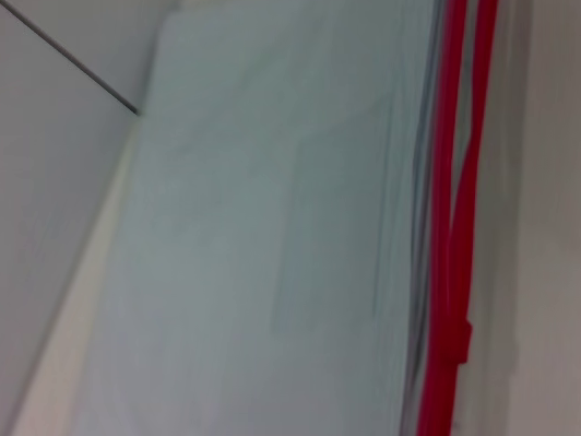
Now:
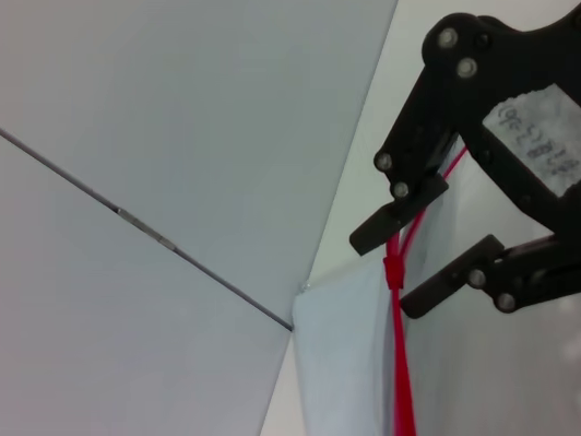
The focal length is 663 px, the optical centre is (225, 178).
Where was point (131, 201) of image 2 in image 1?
out of view
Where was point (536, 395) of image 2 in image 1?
[399, 162]
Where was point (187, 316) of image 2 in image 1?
[3, 77]
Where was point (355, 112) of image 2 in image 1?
out of view
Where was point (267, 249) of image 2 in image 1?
[112, 14]
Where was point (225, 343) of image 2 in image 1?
[54, 118]
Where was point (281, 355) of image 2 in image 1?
[124, 141]
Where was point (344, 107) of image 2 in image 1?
out of view
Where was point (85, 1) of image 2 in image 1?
out of view
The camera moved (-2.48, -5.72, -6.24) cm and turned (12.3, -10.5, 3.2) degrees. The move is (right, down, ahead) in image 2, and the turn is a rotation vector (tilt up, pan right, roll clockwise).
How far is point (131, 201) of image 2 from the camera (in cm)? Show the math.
Same point in image 1: out of view, so can't triangulate
Depth by eye ~ 39.2 cm
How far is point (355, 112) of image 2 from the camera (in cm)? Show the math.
Same point in image 1: out of view, so can't triangulate
Depth by eye ~ 54.0 cm
